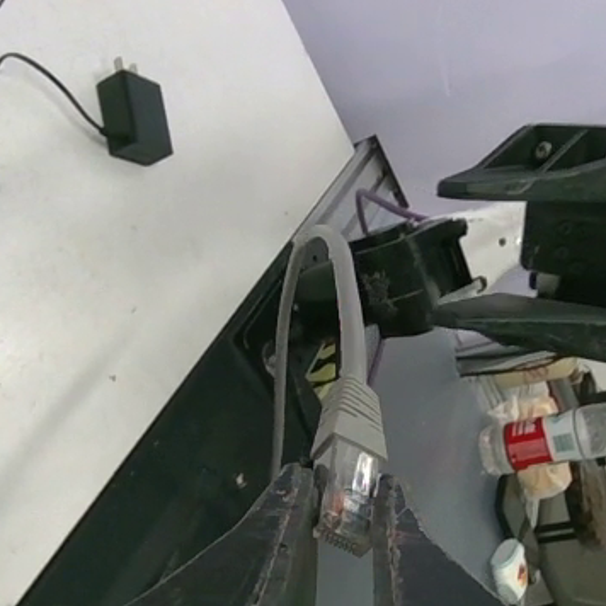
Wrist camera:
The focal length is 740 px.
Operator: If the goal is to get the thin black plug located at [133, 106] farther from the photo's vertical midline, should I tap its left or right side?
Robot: Right
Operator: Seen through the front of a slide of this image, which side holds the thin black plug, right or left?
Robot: Left
